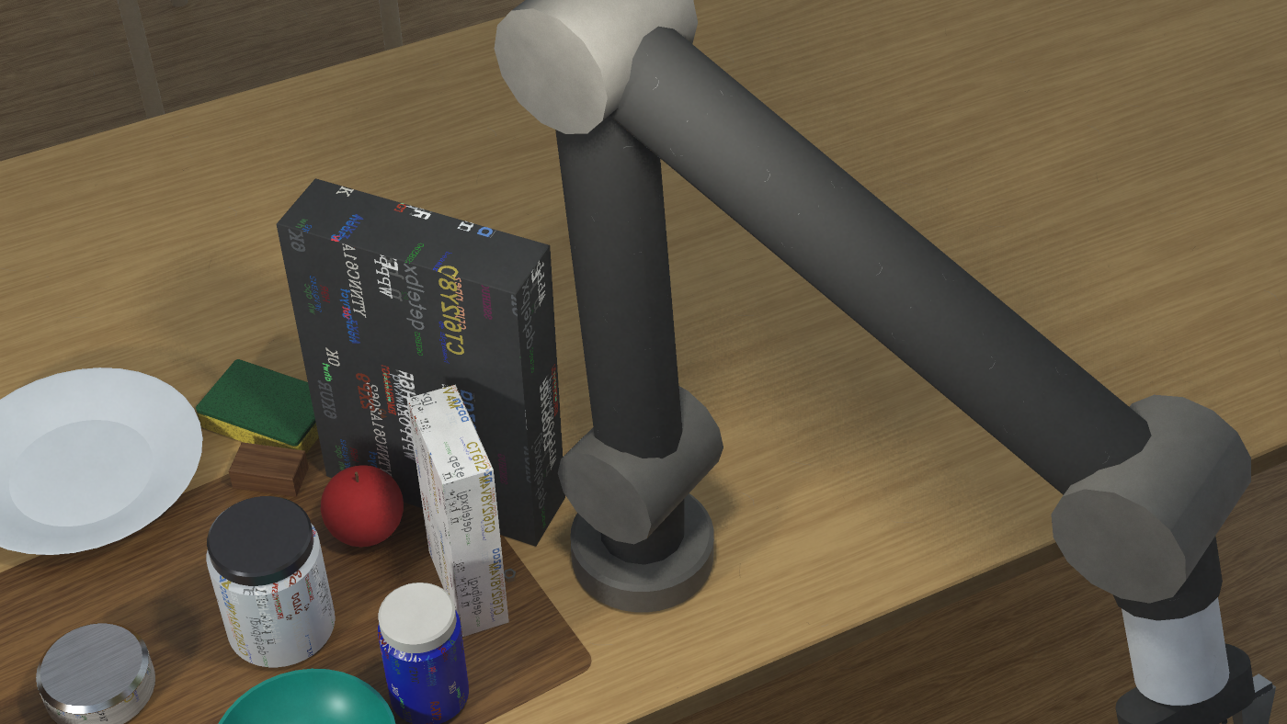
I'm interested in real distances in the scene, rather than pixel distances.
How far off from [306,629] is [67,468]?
313 mm

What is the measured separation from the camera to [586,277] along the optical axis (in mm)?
1287

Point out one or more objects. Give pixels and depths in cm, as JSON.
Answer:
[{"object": "can", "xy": [96, 675], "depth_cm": 141.4}, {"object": "sponge", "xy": [260, 408], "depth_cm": 162.1}]

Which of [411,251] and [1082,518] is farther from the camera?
[411,251]

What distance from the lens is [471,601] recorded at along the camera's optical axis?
1.451m

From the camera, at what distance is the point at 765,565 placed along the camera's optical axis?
1.527 metres

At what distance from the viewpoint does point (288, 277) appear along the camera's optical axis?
1.432 m

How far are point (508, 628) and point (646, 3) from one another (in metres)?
0.560

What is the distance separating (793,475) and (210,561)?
0.499m

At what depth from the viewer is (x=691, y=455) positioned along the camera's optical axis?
4.666ft

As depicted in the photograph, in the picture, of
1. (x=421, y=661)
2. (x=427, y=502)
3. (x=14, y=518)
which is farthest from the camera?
(x=14, y=518)

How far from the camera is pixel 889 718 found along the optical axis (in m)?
2.155

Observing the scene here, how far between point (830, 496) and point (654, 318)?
34.0cm

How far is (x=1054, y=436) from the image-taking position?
1132mm

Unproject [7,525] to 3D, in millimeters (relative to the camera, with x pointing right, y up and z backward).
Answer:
(-532, -137, -1550)

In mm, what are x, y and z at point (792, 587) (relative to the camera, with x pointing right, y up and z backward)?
(122, -184, -1511)

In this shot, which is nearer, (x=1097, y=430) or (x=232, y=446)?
(x=1097, y=430)

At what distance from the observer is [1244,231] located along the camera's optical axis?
181.1 centimetres
